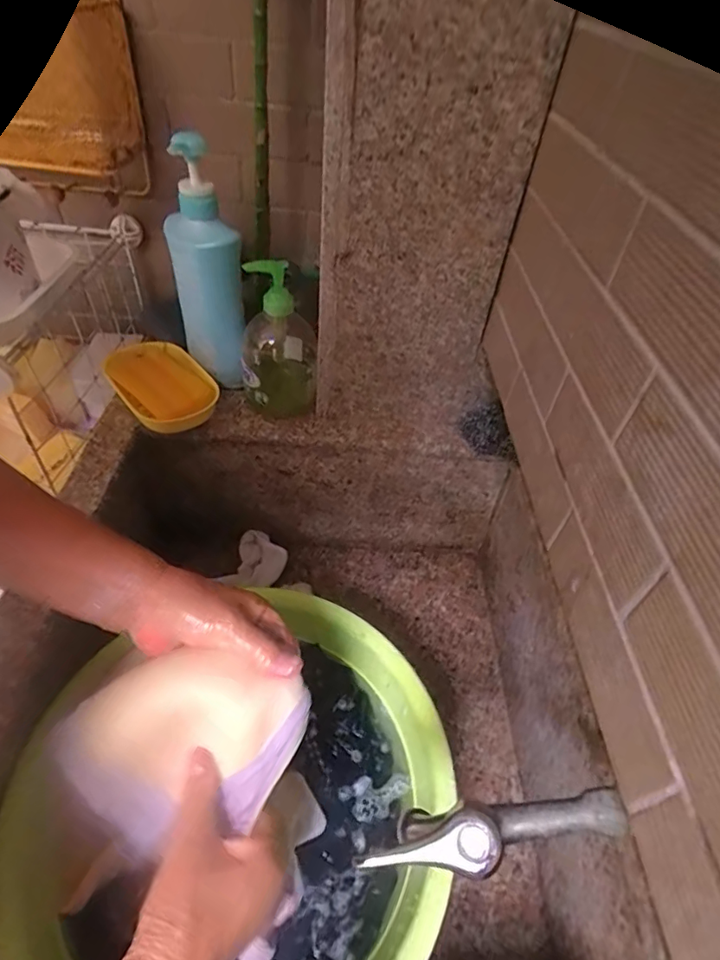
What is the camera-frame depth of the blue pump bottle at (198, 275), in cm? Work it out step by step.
Opposite edges: (180, 130), (233, 389)
Physical span parallel to the image plane ≈ 27.2 cm
Span in the image = √((233 − 180)² + (389 − 130)²) = 264 px
Focal length ≈ 500 px
Distance from the camera = focal length × physical span / span in the image = 500 × 27.2 / 264 = 51.5 cm
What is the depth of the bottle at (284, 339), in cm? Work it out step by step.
Opposite edges: (279, 259), (279, 418)
Physical span parallel to the image plane ≈ 17.4 cm
Span in the image = 418 − 259 = 159 px
Distance from the camera = focal length × physical span / span in the image = 500 × 17.4 / 159 = 54.7 cm
